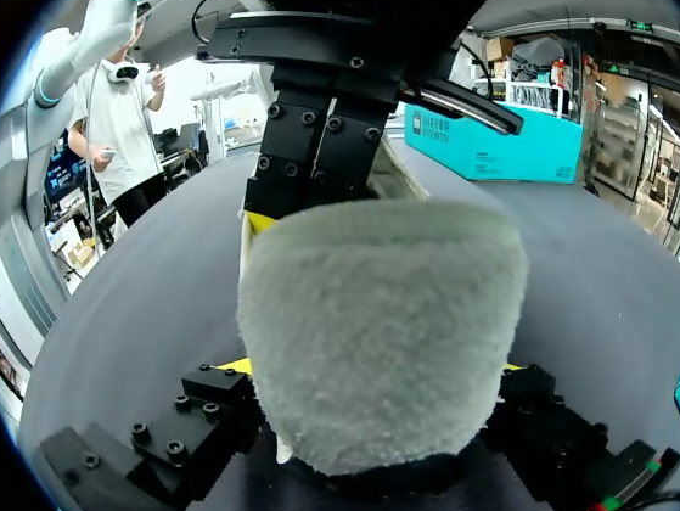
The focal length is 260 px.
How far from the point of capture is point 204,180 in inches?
22.90

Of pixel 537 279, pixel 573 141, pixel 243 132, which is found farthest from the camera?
pixel 243 132

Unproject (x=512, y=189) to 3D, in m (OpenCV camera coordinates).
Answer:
(0.277, -0.112, 0.338)

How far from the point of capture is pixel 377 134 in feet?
0.264

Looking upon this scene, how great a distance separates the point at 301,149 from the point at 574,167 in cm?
59.5

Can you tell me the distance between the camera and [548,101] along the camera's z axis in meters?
1.911

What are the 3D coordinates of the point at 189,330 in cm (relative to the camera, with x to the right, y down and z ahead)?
(-11.7, 5.5, 16.6)

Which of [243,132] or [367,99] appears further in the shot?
[243,132]

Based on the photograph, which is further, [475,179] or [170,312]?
[475,179]

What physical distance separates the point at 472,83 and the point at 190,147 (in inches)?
177.68

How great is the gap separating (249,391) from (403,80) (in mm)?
116

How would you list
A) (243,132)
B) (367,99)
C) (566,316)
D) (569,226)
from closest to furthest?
1. (367,99)
2. (566,316)
3. (569,226)
4. (243,132)

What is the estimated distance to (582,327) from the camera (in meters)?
0.115

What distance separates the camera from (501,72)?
274.7 centimetres

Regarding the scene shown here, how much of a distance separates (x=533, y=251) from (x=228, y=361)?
0.275 metres

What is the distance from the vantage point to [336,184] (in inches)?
3.55

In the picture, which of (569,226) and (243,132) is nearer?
(569,226)

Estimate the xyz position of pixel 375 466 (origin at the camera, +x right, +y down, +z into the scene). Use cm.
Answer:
(0.6, 4.6, 4.1)

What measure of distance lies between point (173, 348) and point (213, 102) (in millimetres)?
2088

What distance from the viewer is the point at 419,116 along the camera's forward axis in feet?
1.725

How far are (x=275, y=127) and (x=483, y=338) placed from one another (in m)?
0.095

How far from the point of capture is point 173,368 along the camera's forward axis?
0.137 m

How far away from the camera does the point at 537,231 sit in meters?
0.225
